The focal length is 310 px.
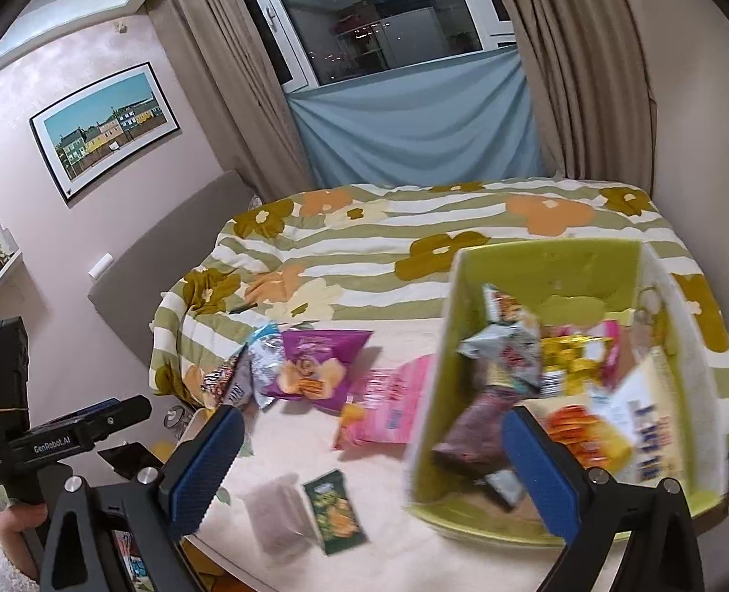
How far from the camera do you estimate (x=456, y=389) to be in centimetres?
27.1

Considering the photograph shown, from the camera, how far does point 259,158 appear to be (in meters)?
1.494

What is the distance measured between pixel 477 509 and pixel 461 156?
59.96 inches

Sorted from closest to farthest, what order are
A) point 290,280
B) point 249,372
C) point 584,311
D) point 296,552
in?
point 296,552 < point 584,311 < point 249,372 < point 290,280

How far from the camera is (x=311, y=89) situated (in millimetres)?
1357

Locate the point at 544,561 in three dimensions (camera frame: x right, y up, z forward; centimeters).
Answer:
(16.1, -23.2, 16.1)

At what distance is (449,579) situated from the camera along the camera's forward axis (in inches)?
7.20

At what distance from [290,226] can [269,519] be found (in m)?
1.213

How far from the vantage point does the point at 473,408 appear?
23.4 centimetres

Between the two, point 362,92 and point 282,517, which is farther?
point 362,92

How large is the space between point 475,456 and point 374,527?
0.141 metres

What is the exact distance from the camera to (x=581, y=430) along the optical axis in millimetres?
154

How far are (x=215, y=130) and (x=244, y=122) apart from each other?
242mm

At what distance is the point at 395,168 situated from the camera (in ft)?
5.092

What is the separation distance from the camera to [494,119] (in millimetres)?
1195

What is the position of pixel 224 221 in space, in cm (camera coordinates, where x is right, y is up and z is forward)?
(-74.3, 40.8, 149.0)

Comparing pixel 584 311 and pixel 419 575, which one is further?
pixel 584 311

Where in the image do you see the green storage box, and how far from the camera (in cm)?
(545, 265), 32.8 cm
